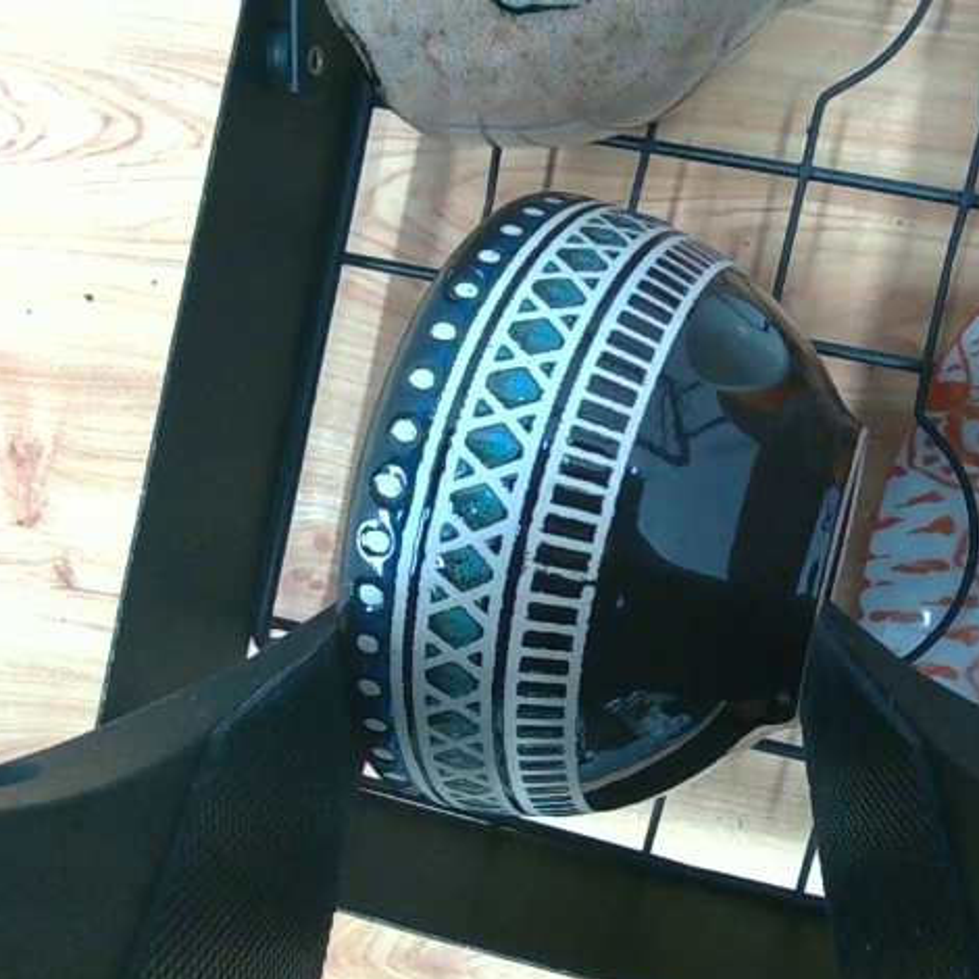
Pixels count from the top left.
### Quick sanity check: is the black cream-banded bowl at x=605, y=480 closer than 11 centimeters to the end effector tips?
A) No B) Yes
B) Yes

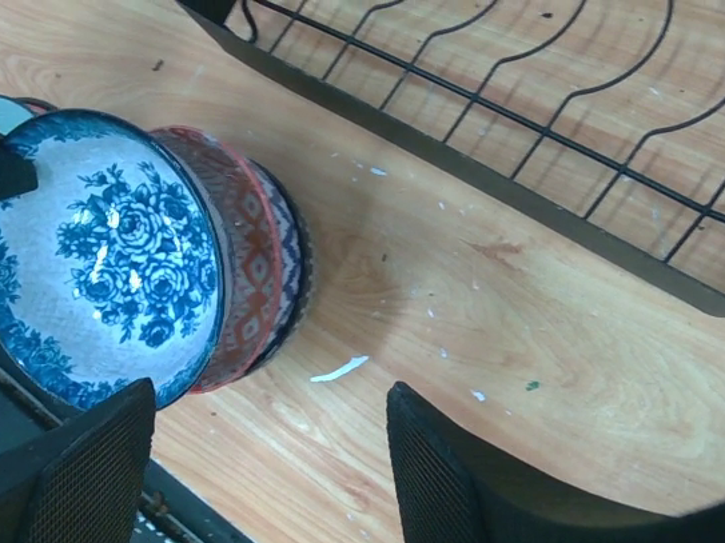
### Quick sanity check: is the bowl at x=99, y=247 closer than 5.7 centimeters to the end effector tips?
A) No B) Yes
A) No

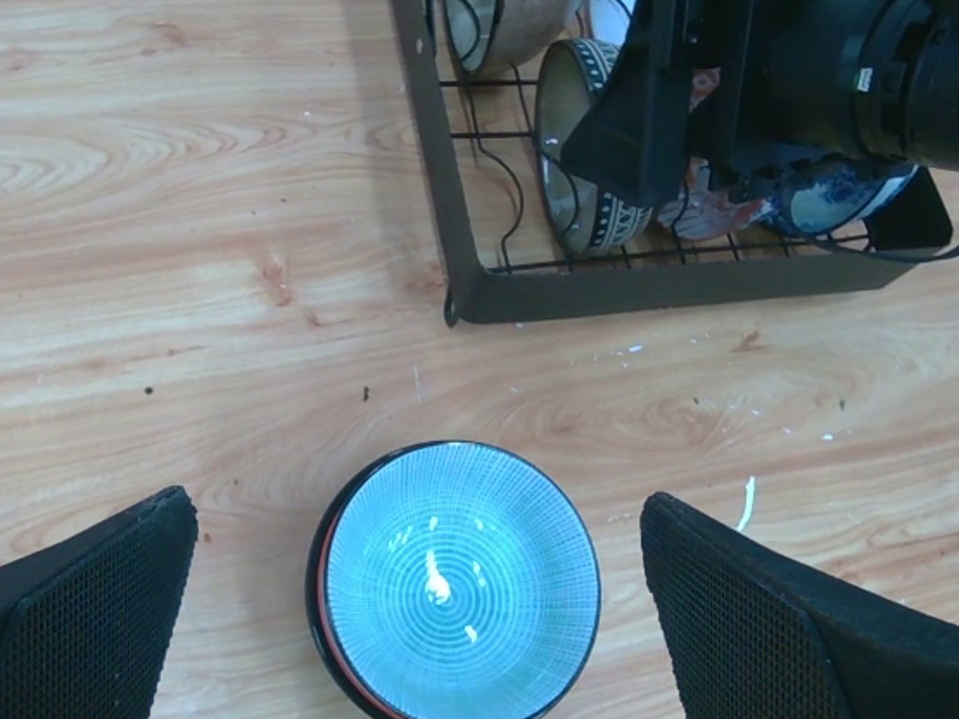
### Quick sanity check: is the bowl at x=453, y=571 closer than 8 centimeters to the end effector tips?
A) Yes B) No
B) No

